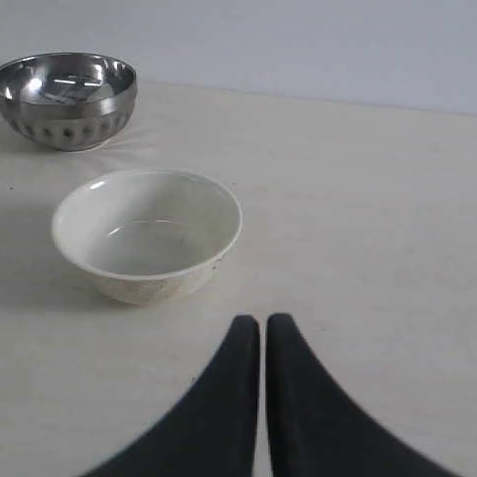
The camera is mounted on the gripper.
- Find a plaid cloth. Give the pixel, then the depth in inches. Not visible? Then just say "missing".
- missing
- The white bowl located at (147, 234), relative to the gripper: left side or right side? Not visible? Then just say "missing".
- left
